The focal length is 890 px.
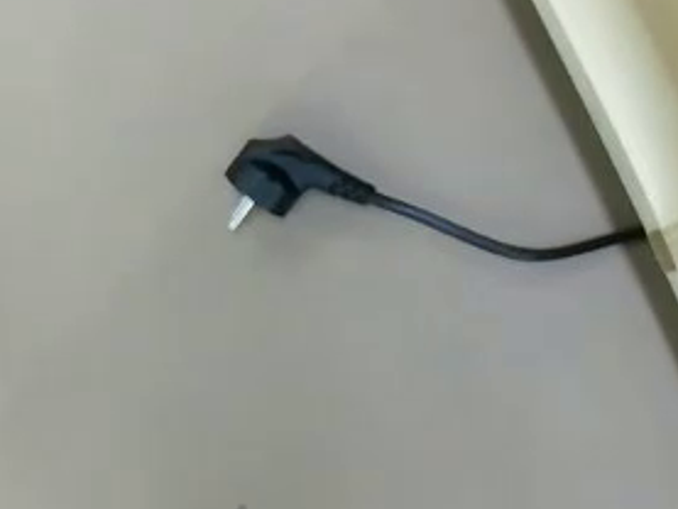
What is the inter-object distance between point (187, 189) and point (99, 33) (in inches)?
4.01

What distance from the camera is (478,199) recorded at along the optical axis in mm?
446

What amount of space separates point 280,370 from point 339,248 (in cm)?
6.7

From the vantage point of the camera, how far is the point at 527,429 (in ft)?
1.408

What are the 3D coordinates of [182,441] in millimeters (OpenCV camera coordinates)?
(-79, 91, 428)

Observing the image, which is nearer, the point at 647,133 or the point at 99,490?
the point at 647,133

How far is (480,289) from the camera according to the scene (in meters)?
0.439

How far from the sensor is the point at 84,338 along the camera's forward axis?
435mm

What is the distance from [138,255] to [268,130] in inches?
3.58

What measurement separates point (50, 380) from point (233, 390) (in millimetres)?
95

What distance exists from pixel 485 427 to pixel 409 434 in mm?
38

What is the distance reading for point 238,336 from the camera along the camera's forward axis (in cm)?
43.5

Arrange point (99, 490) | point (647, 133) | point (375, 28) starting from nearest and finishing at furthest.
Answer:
point (647, 133)
point (99, 490)
point (375, 28)

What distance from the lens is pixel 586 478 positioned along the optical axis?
426 millimetres

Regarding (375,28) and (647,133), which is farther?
(375,28)

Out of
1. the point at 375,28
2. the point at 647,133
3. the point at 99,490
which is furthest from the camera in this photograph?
the point at 375,28

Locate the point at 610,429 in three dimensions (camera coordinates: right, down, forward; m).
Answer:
(0.137, 0.089, 0.429)

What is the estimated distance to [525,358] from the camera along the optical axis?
43.4cm

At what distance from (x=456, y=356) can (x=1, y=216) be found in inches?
9.70

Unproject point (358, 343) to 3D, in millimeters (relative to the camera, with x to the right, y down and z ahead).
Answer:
(9, 44, 435)

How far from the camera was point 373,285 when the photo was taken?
0.439 meters

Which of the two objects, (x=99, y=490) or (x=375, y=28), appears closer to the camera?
(x=99, y=490)

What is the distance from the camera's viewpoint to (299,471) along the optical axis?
16.78 inches
